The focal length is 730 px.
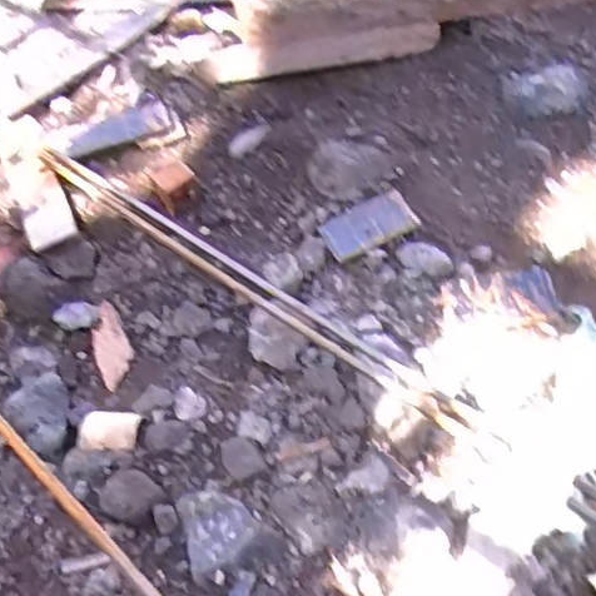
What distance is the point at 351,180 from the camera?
35.74 inches

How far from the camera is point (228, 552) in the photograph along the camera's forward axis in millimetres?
655

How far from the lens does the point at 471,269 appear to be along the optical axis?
32.28 inches

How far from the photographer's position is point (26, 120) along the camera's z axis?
1020 millimetres

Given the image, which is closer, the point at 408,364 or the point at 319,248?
the point at 408,364

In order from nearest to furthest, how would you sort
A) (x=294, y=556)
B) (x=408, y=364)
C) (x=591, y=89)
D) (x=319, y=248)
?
(x=294, y=556), (x=408, y=364), (x=319, y=248), (x=591, y=89)

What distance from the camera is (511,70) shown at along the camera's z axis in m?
1.046

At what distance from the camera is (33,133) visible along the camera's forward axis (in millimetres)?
1006

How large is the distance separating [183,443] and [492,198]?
1.557ft

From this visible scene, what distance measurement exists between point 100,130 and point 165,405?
43.8cm

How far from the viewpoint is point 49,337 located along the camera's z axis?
0.876m

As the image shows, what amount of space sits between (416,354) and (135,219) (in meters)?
0.393

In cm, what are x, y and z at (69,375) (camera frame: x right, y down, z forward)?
(-25.6, 8.6, 82.5)

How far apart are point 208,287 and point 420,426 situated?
0.983ft

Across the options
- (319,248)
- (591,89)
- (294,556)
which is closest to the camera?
(294,556)

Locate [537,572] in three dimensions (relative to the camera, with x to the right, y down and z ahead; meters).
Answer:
(0.208, 0.238, 0.634)

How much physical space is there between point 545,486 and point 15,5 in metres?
1.124

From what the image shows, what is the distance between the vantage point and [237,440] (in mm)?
730

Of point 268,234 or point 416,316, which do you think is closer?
point 416,316

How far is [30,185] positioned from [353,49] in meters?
0.486

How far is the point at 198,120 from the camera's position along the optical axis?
102.9 cm

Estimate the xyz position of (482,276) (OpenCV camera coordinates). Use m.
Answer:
(0.204, -0.024, 0.808)

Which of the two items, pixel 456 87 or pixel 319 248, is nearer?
pixel 319 248
